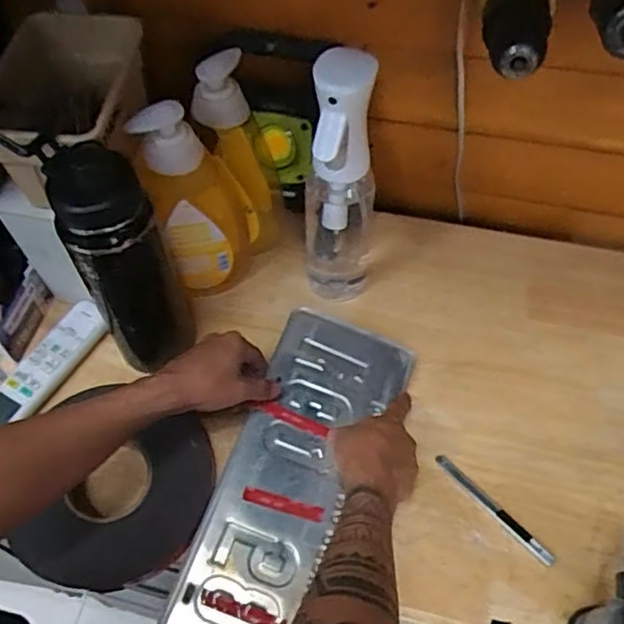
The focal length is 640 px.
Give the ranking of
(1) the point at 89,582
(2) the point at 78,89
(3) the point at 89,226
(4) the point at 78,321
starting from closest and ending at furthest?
(3) the point at 89,226 < (1) the point at 89,582 < (2) the point at 78,89 < (4) the point at 78,321

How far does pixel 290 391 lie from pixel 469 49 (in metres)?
0.378

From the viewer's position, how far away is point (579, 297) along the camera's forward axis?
72.5 centimetres

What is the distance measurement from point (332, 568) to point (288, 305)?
359 mm

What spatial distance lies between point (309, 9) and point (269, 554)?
0.518m

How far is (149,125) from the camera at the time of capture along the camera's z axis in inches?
20.76

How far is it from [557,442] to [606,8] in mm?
381

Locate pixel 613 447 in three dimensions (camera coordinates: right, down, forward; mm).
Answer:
(293, 133, 621)

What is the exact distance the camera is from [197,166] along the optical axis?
56.9cm

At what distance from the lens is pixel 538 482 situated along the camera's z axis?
1.995 ft

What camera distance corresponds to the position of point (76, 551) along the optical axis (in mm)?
545

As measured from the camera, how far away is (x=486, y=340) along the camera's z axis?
694 millimetres

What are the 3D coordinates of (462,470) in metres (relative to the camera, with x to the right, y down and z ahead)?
(0.146, 0.154, 0.617)

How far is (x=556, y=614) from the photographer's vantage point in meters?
0.541

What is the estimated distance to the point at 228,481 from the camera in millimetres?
586

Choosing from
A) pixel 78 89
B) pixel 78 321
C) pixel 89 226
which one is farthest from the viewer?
pixel 78 321

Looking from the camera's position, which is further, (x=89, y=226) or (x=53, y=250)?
(x=53, y=250)

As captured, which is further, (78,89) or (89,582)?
(78,89)

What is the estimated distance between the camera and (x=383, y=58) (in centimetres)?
66.9

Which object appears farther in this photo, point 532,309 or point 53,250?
point 532,309

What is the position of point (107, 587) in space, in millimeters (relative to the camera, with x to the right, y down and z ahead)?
(-177, 239, 548)

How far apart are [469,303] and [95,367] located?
0.412 m

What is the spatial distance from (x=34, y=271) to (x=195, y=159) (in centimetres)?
23.2
